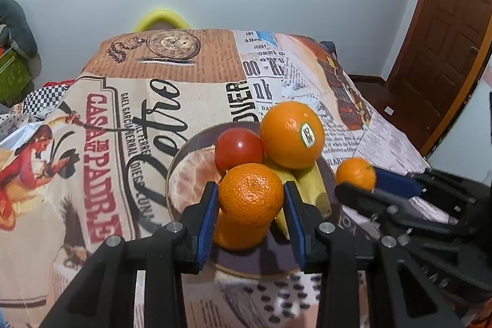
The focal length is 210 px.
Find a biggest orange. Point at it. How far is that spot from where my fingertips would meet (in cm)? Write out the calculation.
Where the fingertips would meet: at (252, 188), depth ≈ 13.1 cm
Biggest orange: at (290, 129), depth ≈ 17.9 cm
Ahead = object depth - fingertip depth = 17.9 - 13.1 = 4.8 cm
Right of the fingertips ≈ 3.3 cm
Down from the fingertips ≈ -3.8 cm
Total distance = sqrt(ahead^2 + right^2 + down^2) = sqrt(4.8^2 + 3.3^2 + (-3.8)^2) = 7.0 cm
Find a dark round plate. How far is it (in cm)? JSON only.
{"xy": [271, 258], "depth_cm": 17.2}
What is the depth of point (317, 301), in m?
0.15
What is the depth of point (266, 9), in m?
1.14
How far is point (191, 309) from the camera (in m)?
0.13
